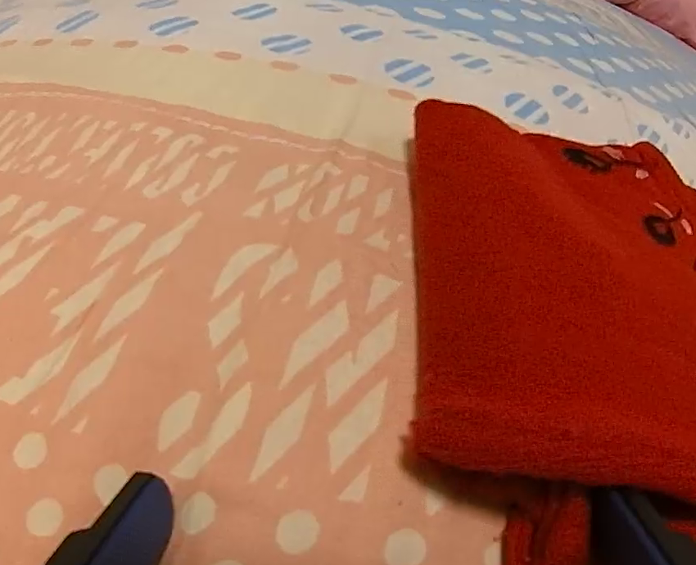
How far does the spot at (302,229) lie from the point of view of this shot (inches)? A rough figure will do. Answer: approximately 7 in
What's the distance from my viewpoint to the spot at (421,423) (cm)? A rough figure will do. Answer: approximately 11 cm
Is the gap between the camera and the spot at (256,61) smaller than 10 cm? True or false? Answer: false
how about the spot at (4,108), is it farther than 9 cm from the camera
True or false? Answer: true
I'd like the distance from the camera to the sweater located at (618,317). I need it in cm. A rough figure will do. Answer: approximately 12 cm
